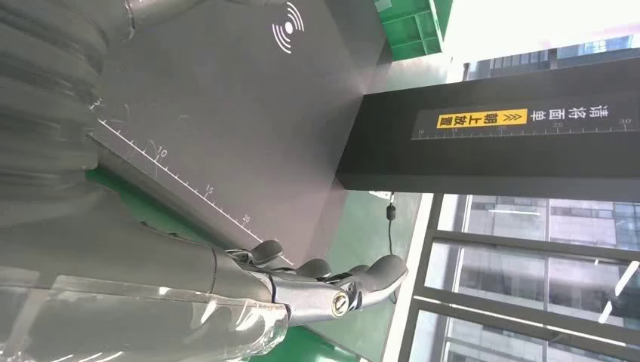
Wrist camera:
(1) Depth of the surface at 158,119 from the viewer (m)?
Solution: The range from the camera to the surface at 158,119 is 0.200 m.
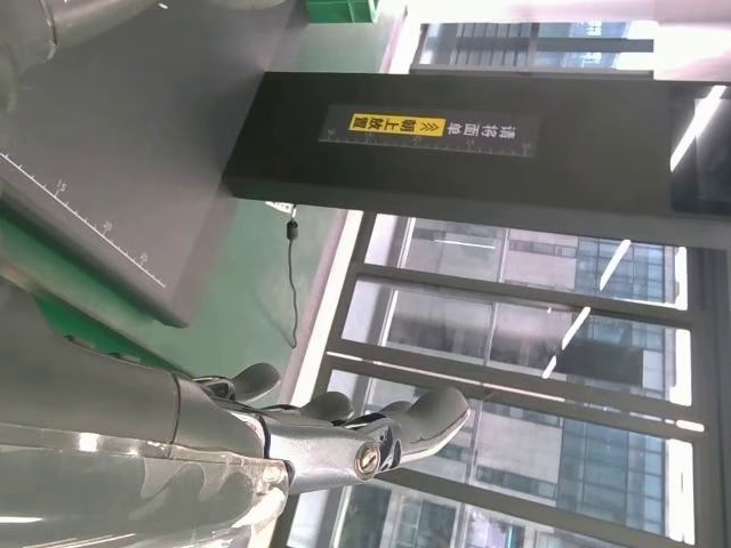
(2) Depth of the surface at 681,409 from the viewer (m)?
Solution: The range from the camera to the surface at 681,409 is 2.244 m.
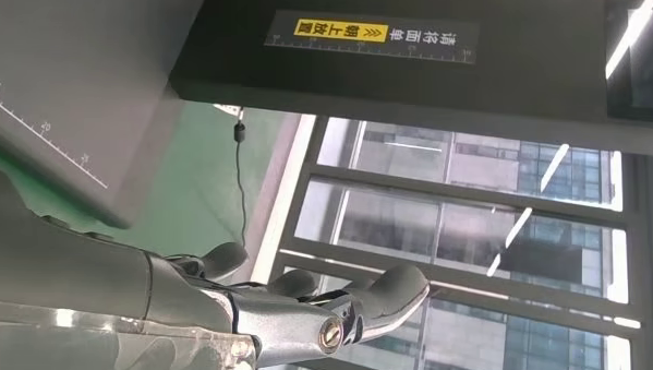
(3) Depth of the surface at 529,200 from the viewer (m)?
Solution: The range from the camera to the surface at 529,200 is 2.562 m.
